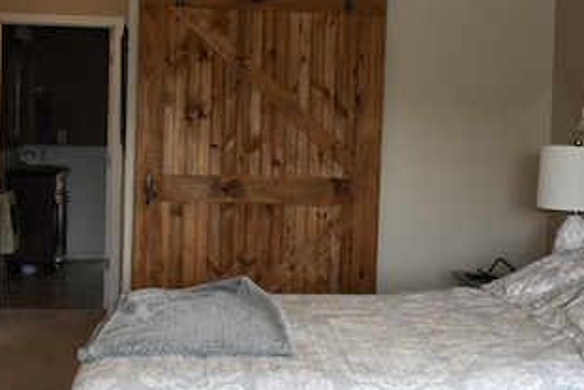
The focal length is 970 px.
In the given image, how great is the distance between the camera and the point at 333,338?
324 cm

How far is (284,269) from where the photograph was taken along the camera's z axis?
5.00m

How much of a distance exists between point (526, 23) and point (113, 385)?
326 centimetres

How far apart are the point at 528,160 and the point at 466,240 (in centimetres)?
54

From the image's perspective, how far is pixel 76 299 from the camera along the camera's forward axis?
23.7ft

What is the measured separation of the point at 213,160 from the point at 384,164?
2.94 ft

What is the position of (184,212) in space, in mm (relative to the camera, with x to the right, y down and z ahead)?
(-547, 90, 4948)

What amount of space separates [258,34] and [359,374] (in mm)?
2477

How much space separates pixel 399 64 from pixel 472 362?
94.7 inches

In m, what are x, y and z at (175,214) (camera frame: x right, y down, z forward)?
(-0.59, 0.10, 4.94)

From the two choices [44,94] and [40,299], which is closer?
[40,299]

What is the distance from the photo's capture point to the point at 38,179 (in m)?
8.15

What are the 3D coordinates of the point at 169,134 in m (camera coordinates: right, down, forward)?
(-0.62, -0.31, 4.91)

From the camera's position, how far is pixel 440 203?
5.12m

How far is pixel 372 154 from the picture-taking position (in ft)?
16.3

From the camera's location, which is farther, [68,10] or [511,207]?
[68,10]

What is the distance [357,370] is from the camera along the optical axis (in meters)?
2.88

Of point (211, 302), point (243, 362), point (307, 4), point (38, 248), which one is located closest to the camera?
point (243, 362)

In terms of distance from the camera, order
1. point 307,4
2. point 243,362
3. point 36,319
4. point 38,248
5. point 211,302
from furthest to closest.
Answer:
point 38,248
point 36,319
point 307,4
point 211,302
point 243,362

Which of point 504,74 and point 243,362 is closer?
point 243,362

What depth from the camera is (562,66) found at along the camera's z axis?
4.96 metres

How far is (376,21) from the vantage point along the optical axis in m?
4.93

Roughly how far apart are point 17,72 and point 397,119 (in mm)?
4762
